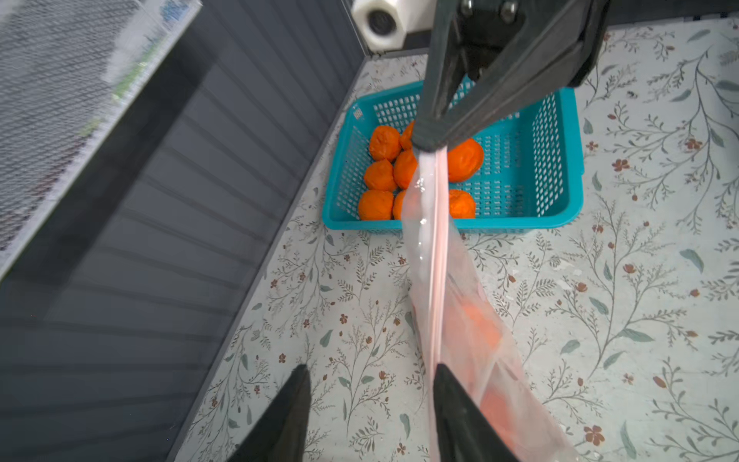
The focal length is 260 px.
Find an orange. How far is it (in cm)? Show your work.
Location: (378, 175)
Opposite edges: (375, 162), (382, 190)
Size in pixels = √((382 − 375)² + (190 − 162)²) = 29 px
Physical size ≈ 5.6 cm
Distance from the camera = focal length × physical size / size in pixels = 260 × 5.6 / 29 = 50.2 cm
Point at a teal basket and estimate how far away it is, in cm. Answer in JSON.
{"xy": [524, 188], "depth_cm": 41.2}
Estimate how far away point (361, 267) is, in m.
0.489
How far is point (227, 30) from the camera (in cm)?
46.2
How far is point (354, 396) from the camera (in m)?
0.408
